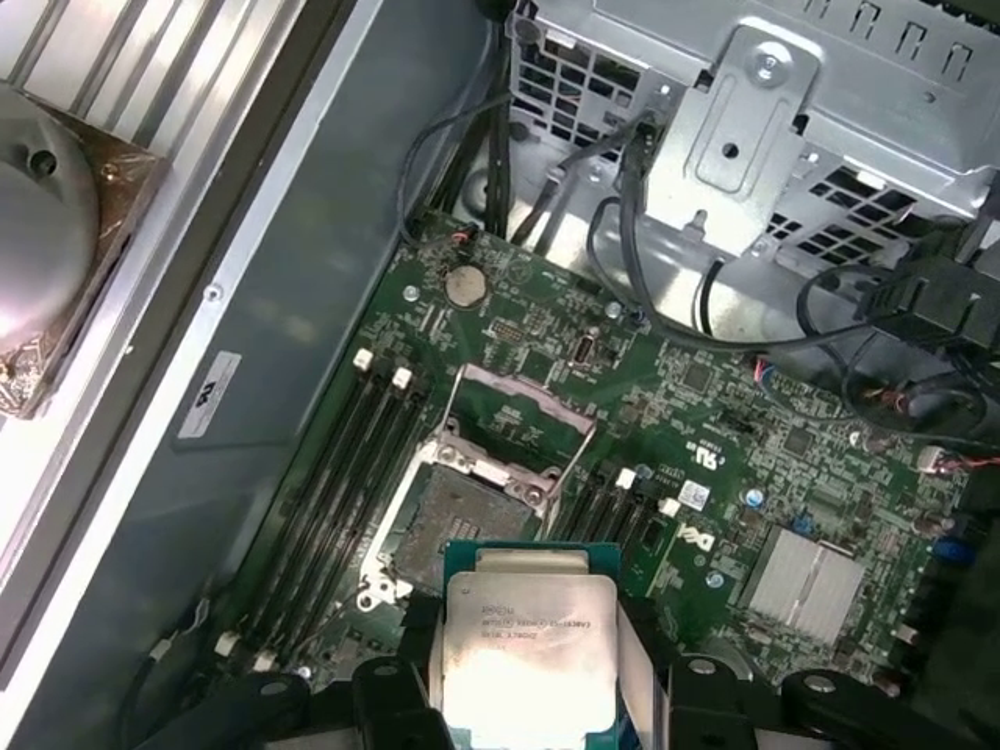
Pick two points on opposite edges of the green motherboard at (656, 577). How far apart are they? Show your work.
Physical size ~ 29.8 cm
Endpoints: (315, 415), (870, 679)
Size in the image = sqrt((870 - 315)**2 + (679 - 415)**2) = 615 px
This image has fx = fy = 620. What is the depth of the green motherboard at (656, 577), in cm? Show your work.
Distance from the camera = focal length * physical size / size in the image = 620 * 29.8 / 615 = 30.0 cm
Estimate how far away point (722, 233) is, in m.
0.228
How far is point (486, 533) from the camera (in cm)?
29.9
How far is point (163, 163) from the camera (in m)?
0.334
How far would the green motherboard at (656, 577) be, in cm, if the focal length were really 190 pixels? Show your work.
Distance from the camera = focal length * physical size / size in the image = 190 * 29.8 / 615 = 9.2 cm
